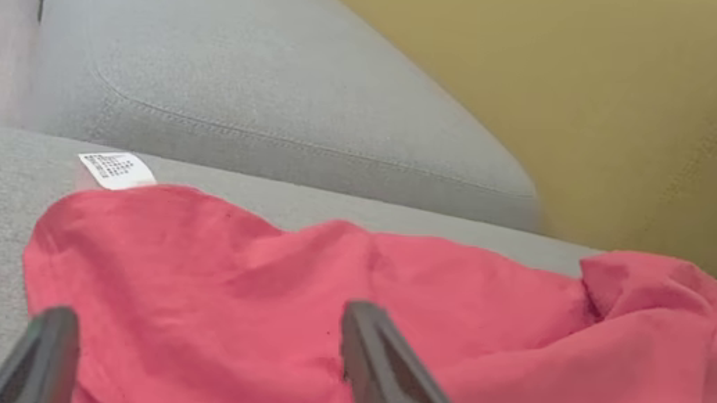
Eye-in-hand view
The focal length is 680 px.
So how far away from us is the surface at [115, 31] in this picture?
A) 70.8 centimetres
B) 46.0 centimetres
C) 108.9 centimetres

A)

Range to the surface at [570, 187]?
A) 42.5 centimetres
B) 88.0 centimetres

B)

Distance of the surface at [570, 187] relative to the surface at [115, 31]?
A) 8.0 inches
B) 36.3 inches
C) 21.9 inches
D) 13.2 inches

C)

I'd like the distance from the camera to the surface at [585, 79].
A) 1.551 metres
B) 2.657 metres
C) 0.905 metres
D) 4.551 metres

C)

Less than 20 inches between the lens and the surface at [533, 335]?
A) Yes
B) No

A)

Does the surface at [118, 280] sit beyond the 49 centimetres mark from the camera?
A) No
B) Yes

A)

